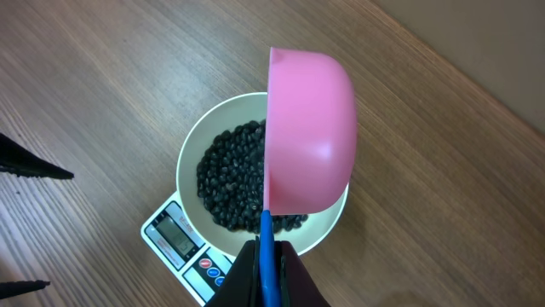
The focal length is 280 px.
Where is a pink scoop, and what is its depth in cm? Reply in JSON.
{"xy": [311, 130], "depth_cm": 10.5}
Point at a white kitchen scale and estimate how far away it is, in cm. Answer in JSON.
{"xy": [199, 265], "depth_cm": 33.1}
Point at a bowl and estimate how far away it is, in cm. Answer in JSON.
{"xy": [243, 109], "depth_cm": 30.9}
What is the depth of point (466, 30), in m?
0.354
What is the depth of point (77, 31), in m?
0.426
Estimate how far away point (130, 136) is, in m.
0.388
